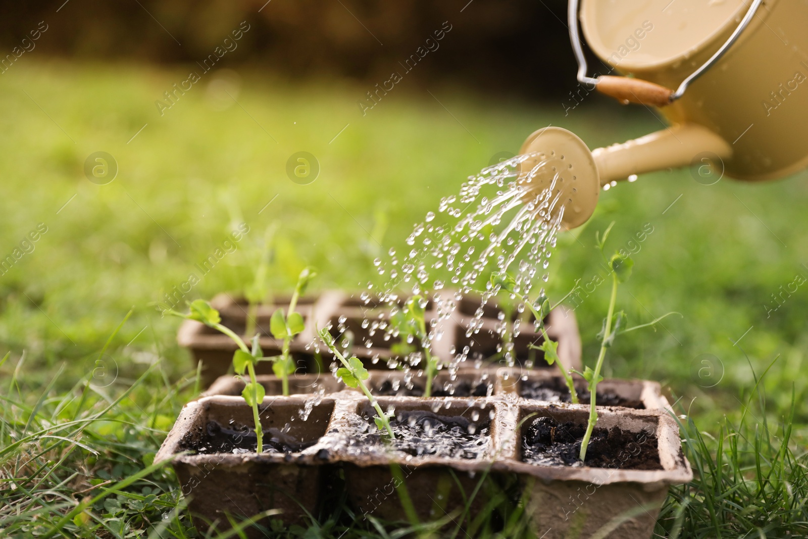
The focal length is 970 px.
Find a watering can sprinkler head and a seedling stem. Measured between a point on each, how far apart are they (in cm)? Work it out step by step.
Watering can sprinkler head: pixel (604, 164), depth: about 48.1 cm
Seedling stem: pixel (599, 367), depth: about 45.3 cm
Offset across the image: about 9.8 cm
Depth offset = 48.1 - 45.3 = 2.8 cm
Total distance = sqrt(offset across the image^2 + depth offset^2) = sqrt(9.8^2 + 2.8^2) = 10.2 cm
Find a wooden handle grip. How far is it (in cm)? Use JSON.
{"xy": [634, 90], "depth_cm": 47.9}
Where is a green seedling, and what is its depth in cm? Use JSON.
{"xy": [609, 329], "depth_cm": 46.6}
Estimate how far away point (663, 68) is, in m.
0.499
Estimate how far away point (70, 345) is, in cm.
68.4
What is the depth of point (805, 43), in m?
0.493
